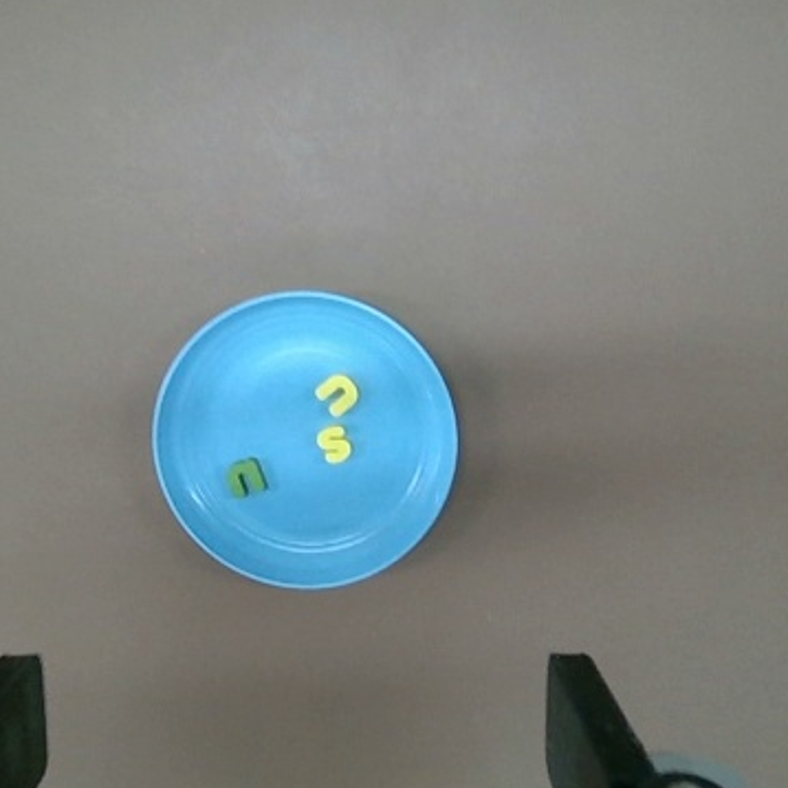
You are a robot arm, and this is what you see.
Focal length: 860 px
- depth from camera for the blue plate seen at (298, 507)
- Depth: 57.7cm.
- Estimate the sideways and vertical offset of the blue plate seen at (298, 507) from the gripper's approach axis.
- Move the gripper 2.7cm left and 8.0cm down.
